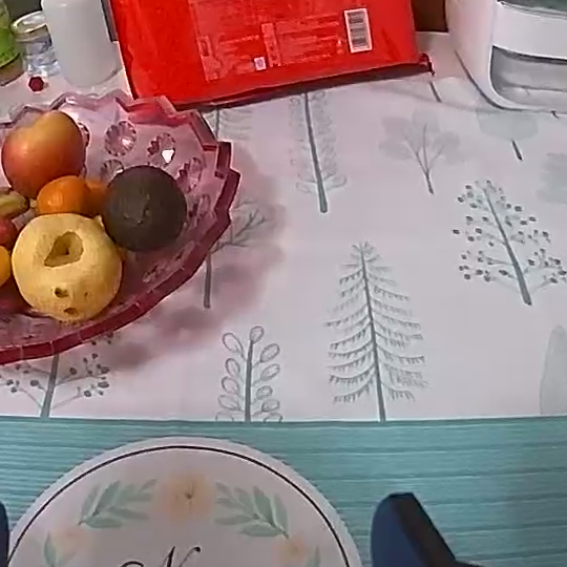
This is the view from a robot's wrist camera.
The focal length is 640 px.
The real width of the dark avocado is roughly 5.5 cm.
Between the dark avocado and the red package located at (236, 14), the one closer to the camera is the dark avocado.
